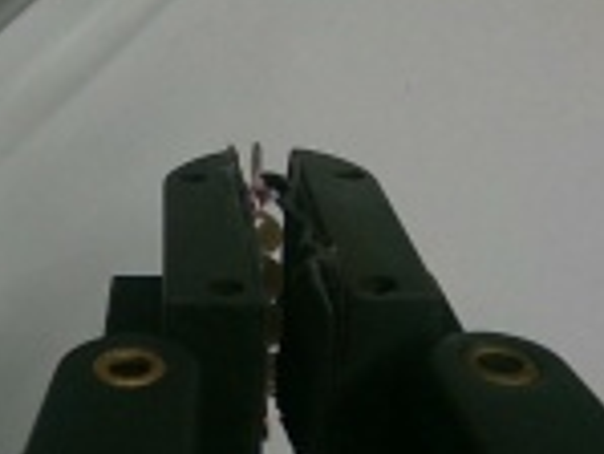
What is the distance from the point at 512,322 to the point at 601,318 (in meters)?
0.020

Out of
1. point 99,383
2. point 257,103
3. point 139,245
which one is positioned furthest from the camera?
point 257,103

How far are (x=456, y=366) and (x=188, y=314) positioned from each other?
2.3 centimetres

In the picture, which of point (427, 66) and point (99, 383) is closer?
point (99, 383)

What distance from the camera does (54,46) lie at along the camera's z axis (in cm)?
19.1

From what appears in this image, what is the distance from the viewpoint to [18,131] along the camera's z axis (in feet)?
0.590

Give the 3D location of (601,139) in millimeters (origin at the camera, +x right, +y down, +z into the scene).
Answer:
(68, -20, 215)

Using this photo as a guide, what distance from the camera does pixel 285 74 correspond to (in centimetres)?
20.2

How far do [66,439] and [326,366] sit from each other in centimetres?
2.6

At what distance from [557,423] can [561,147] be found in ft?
0.490

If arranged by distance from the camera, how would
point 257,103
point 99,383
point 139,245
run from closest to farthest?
point 99,383
point 139,245
point 257,103

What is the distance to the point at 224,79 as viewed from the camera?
7.79 inches

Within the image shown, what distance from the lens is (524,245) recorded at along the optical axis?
19.7 centimetres

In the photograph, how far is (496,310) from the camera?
18.8 cm

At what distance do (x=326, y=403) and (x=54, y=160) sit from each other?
0.116 m

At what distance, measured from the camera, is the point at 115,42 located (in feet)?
0.641

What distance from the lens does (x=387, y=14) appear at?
0.713 ft

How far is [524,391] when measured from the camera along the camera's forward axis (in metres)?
0.074

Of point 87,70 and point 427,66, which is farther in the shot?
point 427,66

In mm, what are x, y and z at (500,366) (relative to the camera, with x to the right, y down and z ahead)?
(17, 12, 79)

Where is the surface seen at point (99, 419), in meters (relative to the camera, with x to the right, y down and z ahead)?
(-0.016, 0.015, 0.066)

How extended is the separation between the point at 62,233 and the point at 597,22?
0.145 m
